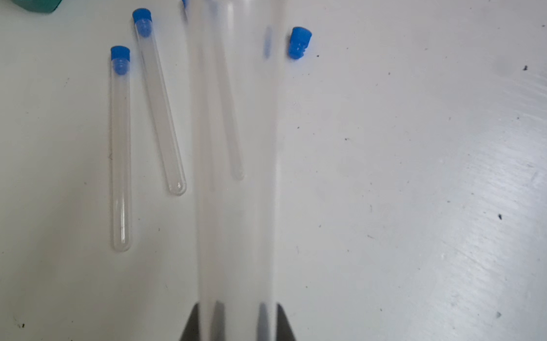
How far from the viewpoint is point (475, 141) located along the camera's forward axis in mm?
243

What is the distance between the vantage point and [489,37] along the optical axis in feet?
0.836

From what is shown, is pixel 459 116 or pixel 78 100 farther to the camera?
pixel 78 100

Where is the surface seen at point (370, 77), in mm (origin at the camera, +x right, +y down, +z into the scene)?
(73, -69, 255)

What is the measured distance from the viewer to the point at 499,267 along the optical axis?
22.9 cm

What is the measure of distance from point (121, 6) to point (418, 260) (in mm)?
315

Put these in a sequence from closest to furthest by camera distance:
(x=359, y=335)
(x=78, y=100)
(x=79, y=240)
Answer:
1. (x=359, y=335)
2. (x=79, y=240)
3. (x=78, y=100)

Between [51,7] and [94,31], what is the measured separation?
5.2 centimetres

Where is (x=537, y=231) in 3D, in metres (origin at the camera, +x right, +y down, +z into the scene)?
(0.165, 0.034, 0.231)

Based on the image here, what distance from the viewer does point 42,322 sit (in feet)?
0.788

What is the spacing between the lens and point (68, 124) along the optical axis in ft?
0.874

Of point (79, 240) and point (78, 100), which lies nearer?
point (79, 240)

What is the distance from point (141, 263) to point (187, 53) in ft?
0.542

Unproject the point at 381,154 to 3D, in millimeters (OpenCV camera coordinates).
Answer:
(76, -12, 245)

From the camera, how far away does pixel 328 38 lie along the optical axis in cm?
26.3

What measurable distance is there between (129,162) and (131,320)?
110 millimetres

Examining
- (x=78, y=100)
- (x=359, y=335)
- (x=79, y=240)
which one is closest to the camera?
(x=359, y=335)

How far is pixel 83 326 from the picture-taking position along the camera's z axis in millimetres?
238

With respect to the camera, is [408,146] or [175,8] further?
[175,8]

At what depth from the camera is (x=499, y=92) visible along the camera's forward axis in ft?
0.812

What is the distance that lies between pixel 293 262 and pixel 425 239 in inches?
3.47

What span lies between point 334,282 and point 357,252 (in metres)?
0.025

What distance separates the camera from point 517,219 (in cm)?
23.3
